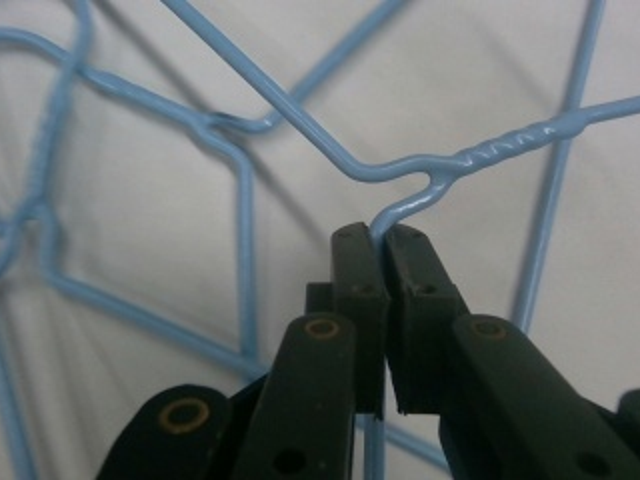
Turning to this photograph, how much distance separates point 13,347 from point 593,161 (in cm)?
19.3

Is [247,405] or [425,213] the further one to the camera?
[425,213]

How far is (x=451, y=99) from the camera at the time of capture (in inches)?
5.87

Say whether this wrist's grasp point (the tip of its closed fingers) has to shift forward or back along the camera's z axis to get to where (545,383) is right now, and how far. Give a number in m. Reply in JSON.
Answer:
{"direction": "back", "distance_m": 0.056}

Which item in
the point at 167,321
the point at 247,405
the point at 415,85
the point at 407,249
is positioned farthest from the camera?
the point at 415,85

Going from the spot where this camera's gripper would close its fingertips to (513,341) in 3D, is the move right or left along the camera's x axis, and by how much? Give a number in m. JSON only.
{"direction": "right", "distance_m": 0.017}

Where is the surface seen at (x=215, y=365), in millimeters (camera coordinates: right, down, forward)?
(-30, 36, 127)

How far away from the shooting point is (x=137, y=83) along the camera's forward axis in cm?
14.2

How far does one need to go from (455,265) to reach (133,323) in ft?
0.326

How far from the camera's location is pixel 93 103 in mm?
139

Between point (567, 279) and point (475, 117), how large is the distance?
0.063m

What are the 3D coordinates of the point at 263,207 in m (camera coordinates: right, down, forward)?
(-0.018, -0.010, 0.137)

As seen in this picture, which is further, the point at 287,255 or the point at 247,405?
the point at 287,255

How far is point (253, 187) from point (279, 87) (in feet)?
0.117

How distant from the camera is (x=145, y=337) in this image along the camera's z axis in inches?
5.01

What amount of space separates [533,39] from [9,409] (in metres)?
0.206

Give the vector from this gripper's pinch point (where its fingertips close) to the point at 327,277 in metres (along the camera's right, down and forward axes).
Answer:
(-0.011, 0.005, 0.022)

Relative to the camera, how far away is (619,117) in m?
0.149

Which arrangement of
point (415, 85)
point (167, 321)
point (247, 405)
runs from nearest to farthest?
point (247, 405) → point (167, 321) → point (415, 85)

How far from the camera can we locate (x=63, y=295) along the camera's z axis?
128mm

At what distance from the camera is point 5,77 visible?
0.456ft

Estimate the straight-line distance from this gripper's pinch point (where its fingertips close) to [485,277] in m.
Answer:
0.048

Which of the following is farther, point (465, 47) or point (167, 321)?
point (465, 47)

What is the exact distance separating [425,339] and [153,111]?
11.4 centimetres

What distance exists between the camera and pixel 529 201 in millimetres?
144

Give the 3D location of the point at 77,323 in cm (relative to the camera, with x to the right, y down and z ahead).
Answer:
(-7.0, 2.4, 12.7)

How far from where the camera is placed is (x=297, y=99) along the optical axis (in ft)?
0.473
